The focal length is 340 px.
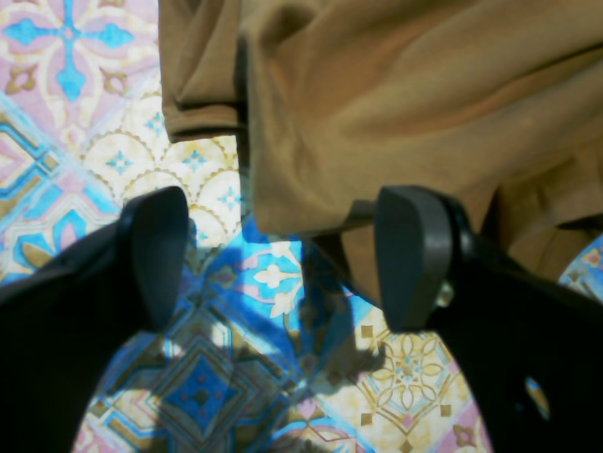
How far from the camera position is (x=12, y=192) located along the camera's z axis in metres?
0.17

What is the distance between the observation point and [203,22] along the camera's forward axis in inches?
7.12

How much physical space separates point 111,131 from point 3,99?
55 millimetres

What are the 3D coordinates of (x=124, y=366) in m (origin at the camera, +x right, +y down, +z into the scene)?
(-0.098, 0.077, 0.183)

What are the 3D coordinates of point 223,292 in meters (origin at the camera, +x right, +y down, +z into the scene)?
(-0.045, 0.038, 0.194)

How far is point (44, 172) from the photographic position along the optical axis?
17.6 centimetres

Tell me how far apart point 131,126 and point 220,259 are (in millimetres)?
88

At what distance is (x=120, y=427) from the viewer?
0.18 m

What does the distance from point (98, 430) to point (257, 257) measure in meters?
0.13

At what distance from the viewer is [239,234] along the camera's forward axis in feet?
0.64

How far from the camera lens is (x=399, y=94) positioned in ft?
0.56

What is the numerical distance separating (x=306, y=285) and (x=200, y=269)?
0.06 meters

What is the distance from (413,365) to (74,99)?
0.821 ft

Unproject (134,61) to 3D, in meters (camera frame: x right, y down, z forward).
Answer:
(-0.092, -0.090, 0.185)

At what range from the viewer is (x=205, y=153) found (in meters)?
0.19

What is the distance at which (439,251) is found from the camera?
75 mm

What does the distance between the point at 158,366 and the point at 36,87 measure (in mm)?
164

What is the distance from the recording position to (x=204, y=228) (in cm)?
19.2
